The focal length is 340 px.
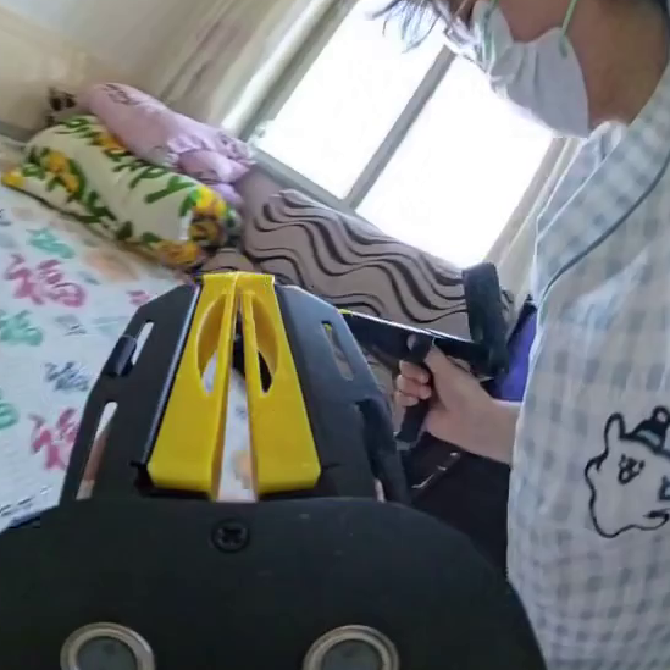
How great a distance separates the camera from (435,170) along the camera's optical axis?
5.304 ft

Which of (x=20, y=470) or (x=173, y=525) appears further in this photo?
(x=20, y=470)

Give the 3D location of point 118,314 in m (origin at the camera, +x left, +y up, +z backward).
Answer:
(0.551, 0.037, -0.764)

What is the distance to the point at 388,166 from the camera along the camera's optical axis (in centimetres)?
165.3

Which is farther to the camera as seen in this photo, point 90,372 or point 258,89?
point 258,89

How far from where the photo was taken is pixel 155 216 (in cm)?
101.9

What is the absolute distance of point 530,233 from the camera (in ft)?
4.131

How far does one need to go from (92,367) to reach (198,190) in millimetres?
782

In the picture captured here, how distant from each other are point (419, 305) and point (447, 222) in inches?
27.29

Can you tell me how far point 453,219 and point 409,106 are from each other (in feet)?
2.113

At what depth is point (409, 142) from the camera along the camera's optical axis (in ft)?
5.298

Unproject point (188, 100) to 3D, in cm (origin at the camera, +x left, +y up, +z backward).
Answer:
(75.3, 128.4, -146.2)

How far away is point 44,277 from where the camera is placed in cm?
62.4

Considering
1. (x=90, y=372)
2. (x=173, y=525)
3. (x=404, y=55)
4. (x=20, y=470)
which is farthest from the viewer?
(x=404, y=55)

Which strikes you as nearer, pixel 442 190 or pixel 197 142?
pixel 197 142

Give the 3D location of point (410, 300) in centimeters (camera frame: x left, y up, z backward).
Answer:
(-26.3, 11.1, -119.1)

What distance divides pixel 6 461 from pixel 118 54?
7.195ft

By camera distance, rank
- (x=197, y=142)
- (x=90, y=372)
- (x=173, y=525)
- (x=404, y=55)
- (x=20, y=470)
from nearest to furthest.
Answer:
(x=173, y=525), (x=20, y=470), (x=90, y=372), (x=197, y=142), (x=404, y=55)

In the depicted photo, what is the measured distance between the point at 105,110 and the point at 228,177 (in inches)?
26.49

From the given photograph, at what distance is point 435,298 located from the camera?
46.37 inches

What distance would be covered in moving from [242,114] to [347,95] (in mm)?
617

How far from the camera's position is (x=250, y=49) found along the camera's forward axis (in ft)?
4.519

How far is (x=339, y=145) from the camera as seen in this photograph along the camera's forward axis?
1690mm
